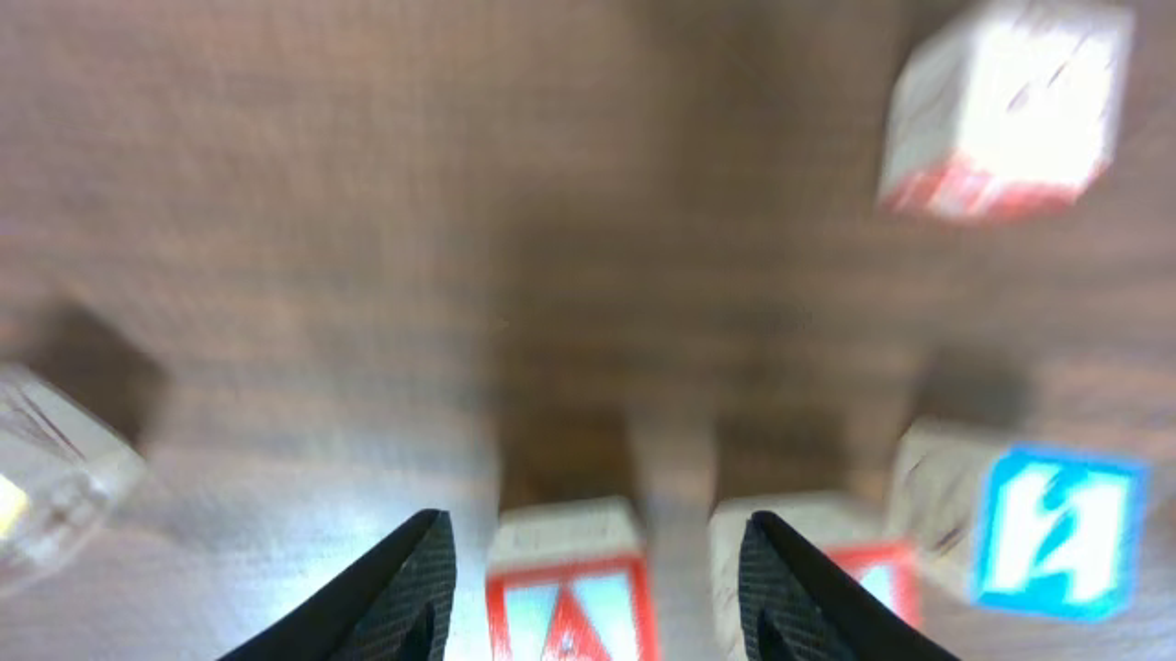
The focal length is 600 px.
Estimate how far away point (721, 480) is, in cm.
14.0
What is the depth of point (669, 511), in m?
0.139
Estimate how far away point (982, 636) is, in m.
0.145
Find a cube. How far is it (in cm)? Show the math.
Location: (1018, 515)
Edge pixels: (997, 608), (1030, 446)
Size in pixels = sqrt((1030 - 997)^2 + (608 - 446)^2) = 165 px
True size ≈ 3.2 cm
Distance = focal length * true size / size in pixels = 600 * 3.2 / 165 = 11.6 cm
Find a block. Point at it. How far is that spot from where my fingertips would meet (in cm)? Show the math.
Where the fingertips would meet: pixel (587, 543), depth ≈ 9.5 cm
Block: pixel (570, 604), depth ≈ 10.7 cm
Forward = object depth - fingertip depth = 10.7 - 9.5 = 1.2 cm
Right of the fingertips ≈ -0.3 cm
Down from the fingertips ≈ 1.5 cm
Straight-line distance = sqrt(forward^2 + right^2 + down^2) = sqrt(1.2^2 + (-0.3)^2 + 1.5^2) = 1.9 cm
